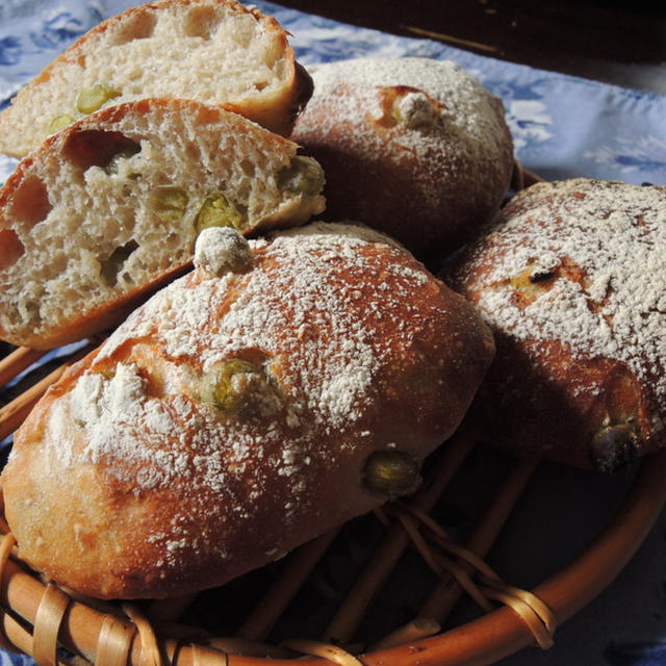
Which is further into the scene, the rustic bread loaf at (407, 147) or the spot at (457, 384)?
rustic bread loaf at (407, 147)
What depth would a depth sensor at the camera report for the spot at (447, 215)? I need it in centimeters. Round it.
48
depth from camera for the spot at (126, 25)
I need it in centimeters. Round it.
47
